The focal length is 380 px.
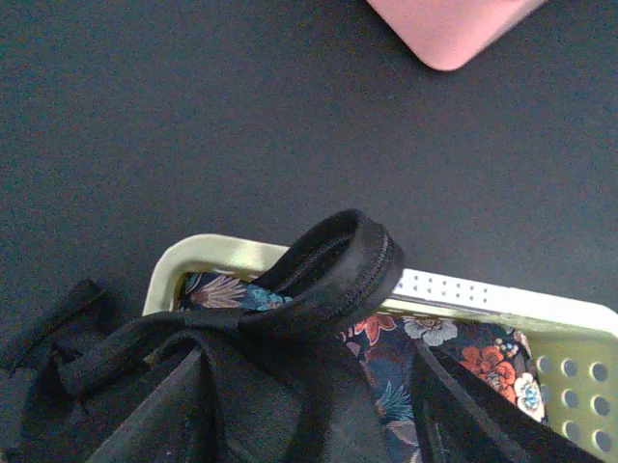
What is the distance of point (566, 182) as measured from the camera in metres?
0.286

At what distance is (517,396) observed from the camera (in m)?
0.169

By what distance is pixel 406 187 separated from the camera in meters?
0.258

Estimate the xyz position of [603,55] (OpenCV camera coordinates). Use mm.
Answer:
(252, -154, 322)

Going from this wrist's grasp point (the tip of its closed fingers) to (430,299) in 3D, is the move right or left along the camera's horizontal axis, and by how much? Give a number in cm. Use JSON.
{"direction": "right", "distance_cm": 4.8}

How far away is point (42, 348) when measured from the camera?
0.186 metres

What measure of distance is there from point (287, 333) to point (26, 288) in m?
0.175

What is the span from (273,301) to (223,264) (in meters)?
0.024

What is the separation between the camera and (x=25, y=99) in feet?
0.728

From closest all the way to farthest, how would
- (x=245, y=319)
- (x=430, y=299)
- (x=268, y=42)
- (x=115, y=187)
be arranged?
(x=245, y=319), (x=430, y=299), (x=115, y=187), (x=268, y=42)

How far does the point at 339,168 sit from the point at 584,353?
0.552ft

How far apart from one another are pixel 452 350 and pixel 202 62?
9.02 inches

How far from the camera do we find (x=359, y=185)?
0.252 m

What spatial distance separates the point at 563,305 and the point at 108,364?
18.7 cm

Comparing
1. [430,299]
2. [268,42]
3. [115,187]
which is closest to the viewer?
[430,299]

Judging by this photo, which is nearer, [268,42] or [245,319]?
[245,319]

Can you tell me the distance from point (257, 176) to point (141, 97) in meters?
0.088

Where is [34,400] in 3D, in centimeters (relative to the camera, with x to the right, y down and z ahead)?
(-10.5, 6.3, 14.2)

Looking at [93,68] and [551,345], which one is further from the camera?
[93,68]

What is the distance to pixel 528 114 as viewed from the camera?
293 millimetres

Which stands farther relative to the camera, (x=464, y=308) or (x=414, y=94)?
(x=414, y=94)

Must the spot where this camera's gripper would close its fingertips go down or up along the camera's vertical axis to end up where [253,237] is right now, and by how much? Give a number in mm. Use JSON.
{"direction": "up", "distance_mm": 31}

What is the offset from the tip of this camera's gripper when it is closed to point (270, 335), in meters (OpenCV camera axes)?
(-0.011, -0.005, 0.010)

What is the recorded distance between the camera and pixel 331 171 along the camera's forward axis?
25.0cm

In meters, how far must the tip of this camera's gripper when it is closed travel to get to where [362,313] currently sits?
0.020

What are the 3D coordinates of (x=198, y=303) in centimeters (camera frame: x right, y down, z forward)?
(-4.2, 2.6, 14.4)

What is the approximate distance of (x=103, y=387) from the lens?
5.39 inches
